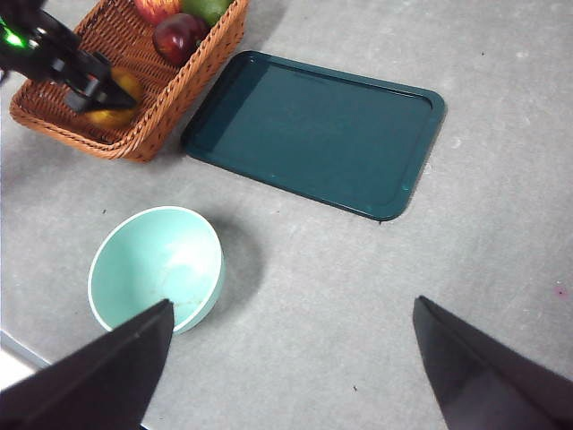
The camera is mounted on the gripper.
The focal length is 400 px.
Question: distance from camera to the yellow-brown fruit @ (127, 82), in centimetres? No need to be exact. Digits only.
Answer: 47

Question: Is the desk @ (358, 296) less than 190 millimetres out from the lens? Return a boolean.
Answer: False

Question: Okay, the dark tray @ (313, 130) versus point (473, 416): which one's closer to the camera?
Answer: point (473, 416)

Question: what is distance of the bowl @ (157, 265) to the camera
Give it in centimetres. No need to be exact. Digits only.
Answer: 41

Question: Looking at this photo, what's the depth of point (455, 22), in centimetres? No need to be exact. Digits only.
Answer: 48

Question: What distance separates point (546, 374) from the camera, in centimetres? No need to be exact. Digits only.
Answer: 8

